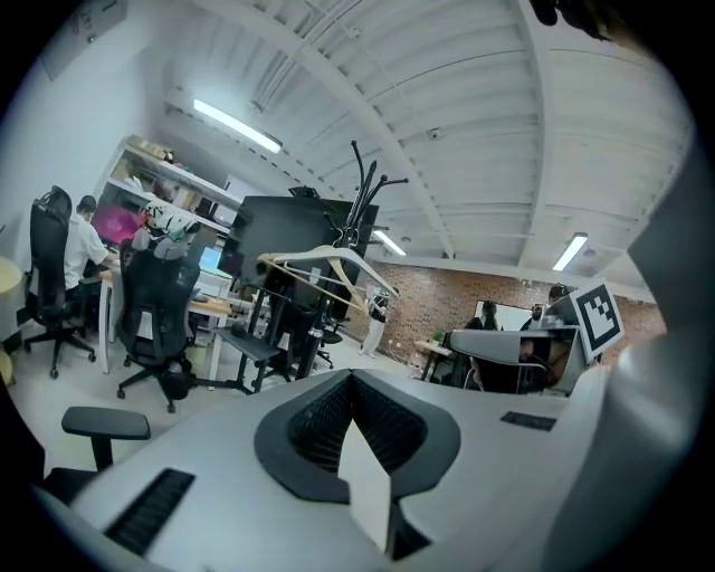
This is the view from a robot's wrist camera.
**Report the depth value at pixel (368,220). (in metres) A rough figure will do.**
~0.9 m

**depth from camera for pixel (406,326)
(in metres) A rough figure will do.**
~4.1 m

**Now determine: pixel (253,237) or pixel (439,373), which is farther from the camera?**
pixel (439,373)

